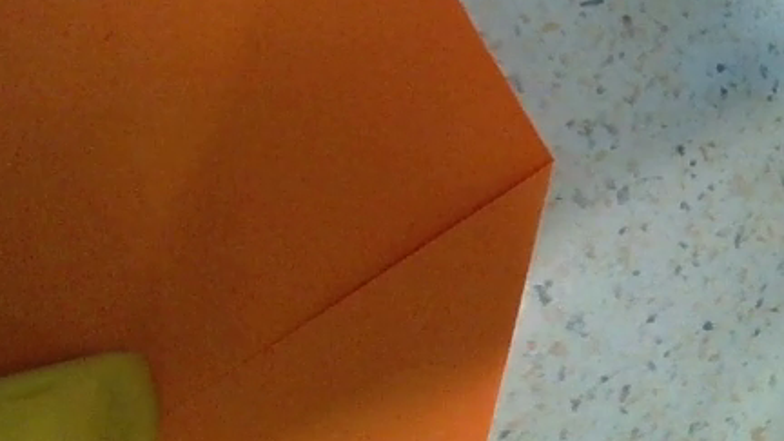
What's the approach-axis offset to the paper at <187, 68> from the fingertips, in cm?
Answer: around 2.2 cm
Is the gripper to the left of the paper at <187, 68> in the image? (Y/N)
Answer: N
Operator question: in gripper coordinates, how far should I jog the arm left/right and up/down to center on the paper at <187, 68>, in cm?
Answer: 4.4 cm to the left; 3.8 cm up
